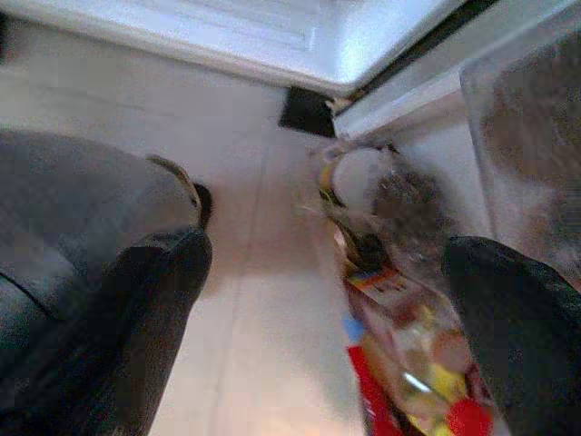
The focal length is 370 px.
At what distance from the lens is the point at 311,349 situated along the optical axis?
0.647 m

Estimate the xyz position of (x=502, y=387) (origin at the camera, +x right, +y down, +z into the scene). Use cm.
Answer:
(4.5, 3.7, 7.8)

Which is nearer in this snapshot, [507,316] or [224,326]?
[507,316]

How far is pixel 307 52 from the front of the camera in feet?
1.871

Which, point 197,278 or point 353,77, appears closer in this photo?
point 197,278

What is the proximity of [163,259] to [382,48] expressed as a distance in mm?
426

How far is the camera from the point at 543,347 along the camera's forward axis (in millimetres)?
66

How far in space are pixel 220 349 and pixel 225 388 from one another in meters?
0.064

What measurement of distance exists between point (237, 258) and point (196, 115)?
244 millimetres

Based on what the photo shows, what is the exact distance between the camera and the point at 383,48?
0.421 meters

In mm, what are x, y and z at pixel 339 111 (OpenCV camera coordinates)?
(79, -162, 584)

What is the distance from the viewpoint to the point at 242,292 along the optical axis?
0.629 m

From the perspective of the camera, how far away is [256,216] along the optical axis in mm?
633

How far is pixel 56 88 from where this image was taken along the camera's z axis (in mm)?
544

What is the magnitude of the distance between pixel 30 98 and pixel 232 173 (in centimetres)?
31.3

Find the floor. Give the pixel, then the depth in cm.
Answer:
(272, 301), 63.3 cm

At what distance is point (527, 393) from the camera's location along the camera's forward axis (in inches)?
2.78

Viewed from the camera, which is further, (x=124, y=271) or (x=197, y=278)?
(x=197, y=278)
